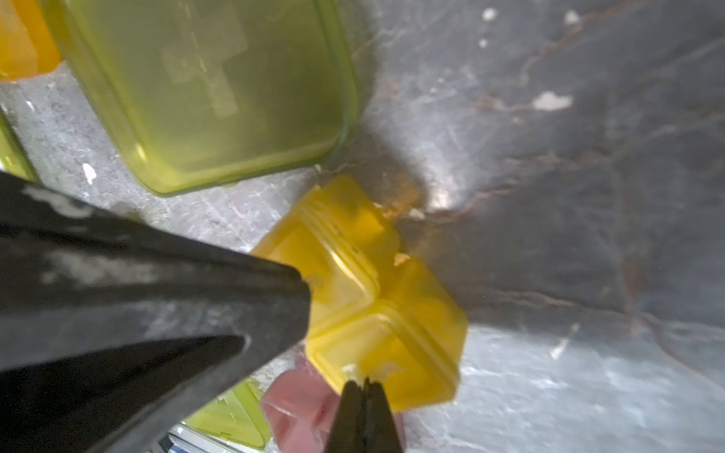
What's the 3D distance point (649, 188) to point (208, 354)?

9.7 cm.

What's the 3D distance point (624, 187) to point (362, 423)?

7.4 cm.

What's the 3D distance point (159, 261) to point (117, 177)?

12.7 cm.

Which object has the greater depth, point (208, 354) or point (117, 177)?

Point (117, 177).

Point (649, 188) — depth?

6.8 cm.

Would you say point (362, 423) sits under 18 cm away from the camera?

Yep.

